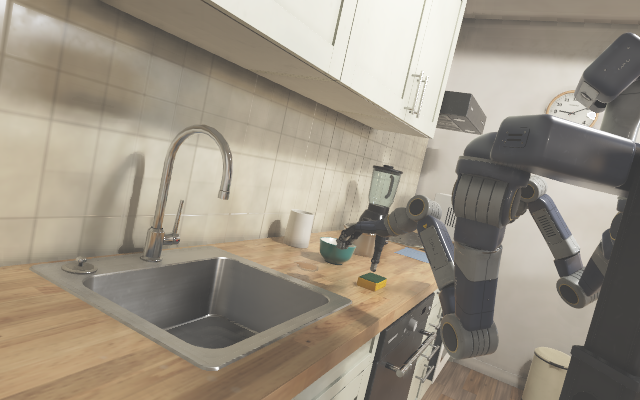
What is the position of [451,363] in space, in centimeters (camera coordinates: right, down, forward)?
(96.4, 119.8, 308.8)

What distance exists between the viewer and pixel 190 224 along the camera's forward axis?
1.252 m

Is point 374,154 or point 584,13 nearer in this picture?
point 374,154

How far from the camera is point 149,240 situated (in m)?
1.043

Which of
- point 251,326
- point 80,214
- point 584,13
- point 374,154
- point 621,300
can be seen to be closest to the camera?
point 621,300

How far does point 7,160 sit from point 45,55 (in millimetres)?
213

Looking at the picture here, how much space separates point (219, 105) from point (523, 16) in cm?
256.0

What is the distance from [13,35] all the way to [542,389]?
3020 millimetres

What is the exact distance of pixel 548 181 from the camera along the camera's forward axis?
286.1 cm

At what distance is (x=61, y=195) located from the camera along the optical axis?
0.899 m

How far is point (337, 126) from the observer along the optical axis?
1908 millimetres

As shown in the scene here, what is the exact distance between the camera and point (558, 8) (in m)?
2.665

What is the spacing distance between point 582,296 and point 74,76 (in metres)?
1.321

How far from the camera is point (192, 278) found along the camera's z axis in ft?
3.738

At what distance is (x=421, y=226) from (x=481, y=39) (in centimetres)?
260.2

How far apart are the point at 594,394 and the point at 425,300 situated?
916mm

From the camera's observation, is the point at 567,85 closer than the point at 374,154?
No

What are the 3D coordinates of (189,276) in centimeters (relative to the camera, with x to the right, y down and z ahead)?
(-34.9, 20.5, 112.8)

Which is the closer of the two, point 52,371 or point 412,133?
point 52,371

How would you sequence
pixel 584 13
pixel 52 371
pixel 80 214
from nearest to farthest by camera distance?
pixel 52 371
pixel 80 214
pixel 584 13

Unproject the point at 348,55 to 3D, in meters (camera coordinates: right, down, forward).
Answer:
(0.079, -0.399, 1.164)

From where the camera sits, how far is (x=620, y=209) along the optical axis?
91.0cm

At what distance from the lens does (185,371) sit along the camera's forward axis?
0.612 metres
